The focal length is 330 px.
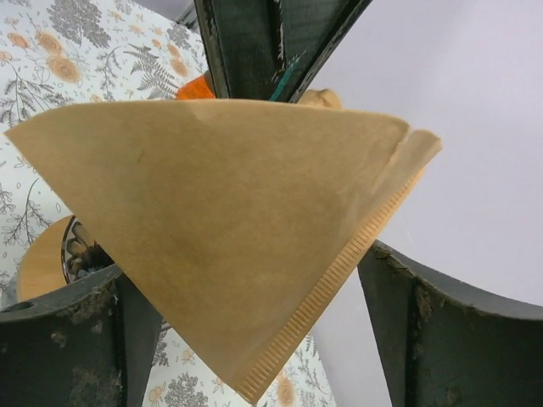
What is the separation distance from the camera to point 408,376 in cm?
9.7

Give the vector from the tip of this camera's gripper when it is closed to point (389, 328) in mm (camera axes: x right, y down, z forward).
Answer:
(43, 25, -37)

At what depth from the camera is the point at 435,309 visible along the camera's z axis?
8.2 cm

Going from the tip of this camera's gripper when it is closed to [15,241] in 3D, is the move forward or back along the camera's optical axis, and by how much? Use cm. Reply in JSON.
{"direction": "forward", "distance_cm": 17.8}

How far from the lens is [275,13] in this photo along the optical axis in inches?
4.20

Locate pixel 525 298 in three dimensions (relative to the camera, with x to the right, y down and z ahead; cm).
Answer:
(34.6, 12.7, 44.5)

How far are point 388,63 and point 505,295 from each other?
391mm

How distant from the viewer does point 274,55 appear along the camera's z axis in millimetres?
113

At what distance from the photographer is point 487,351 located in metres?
0.062

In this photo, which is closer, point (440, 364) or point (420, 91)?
point (440, 364)

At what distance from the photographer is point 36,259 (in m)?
0.241

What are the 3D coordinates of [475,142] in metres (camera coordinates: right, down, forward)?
(0.295, -0.090, 0.473)

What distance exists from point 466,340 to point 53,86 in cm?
51.5

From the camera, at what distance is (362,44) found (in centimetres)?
56.2

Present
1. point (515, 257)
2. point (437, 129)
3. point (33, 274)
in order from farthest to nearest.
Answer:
point (437, 129) > point (515, 257) > point (33, 274)

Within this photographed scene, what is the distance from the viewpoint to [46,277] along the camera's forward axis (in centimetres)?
24.0

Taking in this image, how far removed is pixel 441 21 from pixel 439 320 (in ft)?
1.816

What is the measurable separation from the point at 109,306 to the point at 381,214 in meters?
0.087

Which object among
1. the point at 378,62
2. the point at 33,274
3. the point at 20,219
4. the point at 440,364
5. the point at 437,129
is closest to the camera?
the point at 440,364

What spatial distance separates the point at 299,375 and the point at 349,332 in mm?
115

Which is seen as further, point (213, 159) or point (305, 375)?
point (305, 375)

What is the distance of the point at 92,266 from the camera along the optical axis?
28.1 centimetres

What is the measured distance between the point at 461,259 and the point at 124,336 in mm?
510

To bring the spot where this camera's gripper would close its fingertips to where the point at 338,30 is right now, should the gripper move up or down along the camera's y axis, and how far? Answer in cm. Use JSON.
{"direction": "up", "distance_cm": 7.6}

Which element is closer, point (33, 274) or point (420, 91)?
point (33, 274)

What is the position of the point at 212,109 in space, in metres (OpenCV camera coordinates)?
(-0.014, -0.023, 0.079)

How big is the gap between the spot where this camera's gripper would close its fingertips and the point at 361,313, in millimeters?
488
